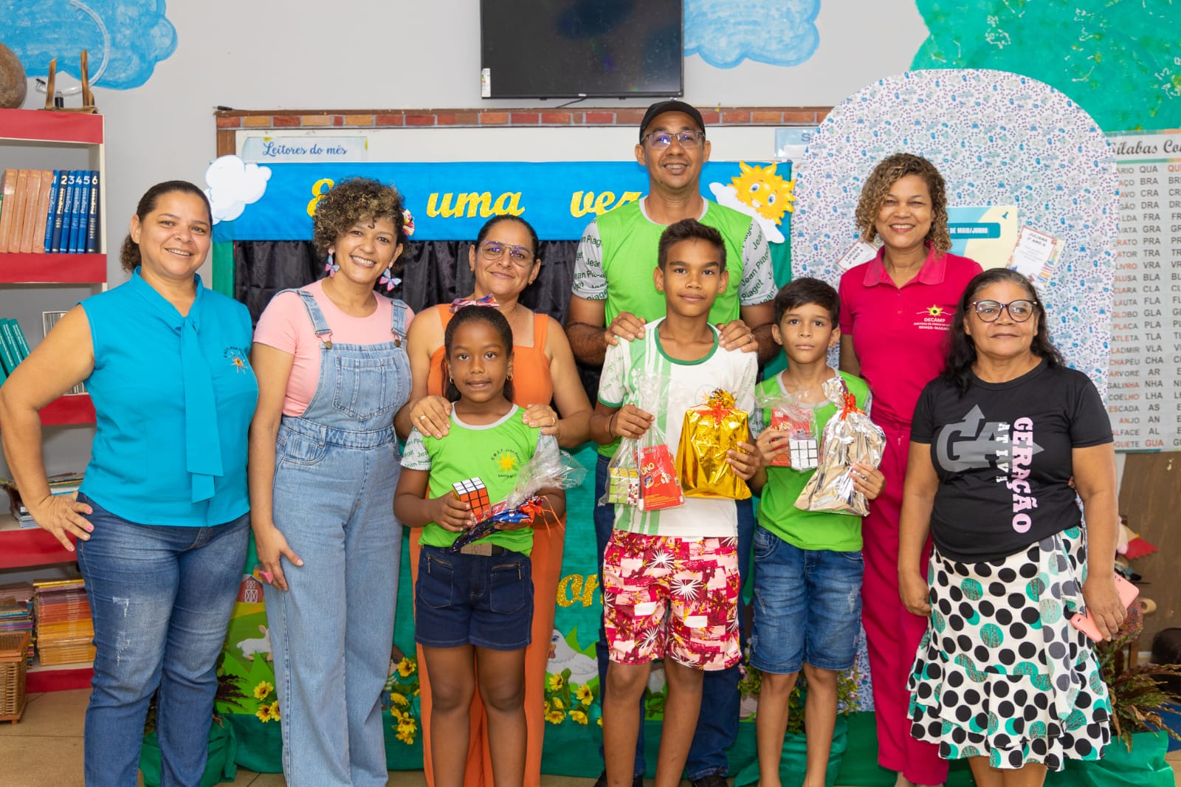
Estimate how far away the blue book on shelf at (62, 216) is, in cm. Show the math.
Opposite edges: (70, 170), (58, 253)
True span ≈ 39.1 cm
Span in the image = √((70 − 58)² + (253 − 170)²) = 84 px
Focal length ≈ 880 px
Depth = focal length × true span ÷ span in the image = 880 × 39.1 ÷ 84 = 409.6 cm
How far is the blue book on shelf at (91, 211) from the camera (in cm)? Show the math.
Opposite edges: (96, 170), (91, 252)
True span ≈ 39.2 cm
Span in the image = √((96 − 91)² + (252 − 170)²) = 82 px
Depth = focal length × true span ÷ span in the image = 880 × 39.2 ÷ 82 = 420.7 cm
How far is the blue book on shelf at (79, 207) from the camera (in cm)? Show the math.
Opposite edges: (82, 170), (76, 252)
True span ≈ 38.8 cm
Span in the image = √((82 − 76)² + (252 − 170)²) = 82 px
Depth = focal length × true span ÷ span in the image = 880 × 38.8 ÷ 82 = 416.4 cm
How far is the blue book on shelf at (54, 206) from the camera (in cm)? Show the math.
Opposite edges: (60, 170), (49, 253)
True span ≈ 38.9 cm
Span in the image = √((60 − 49)² + (253 − 170)²) = 84 px
Depth = focal length × true span ÷ span in the image = 880 × 38.9 ÷ 84 = 407.5 cm
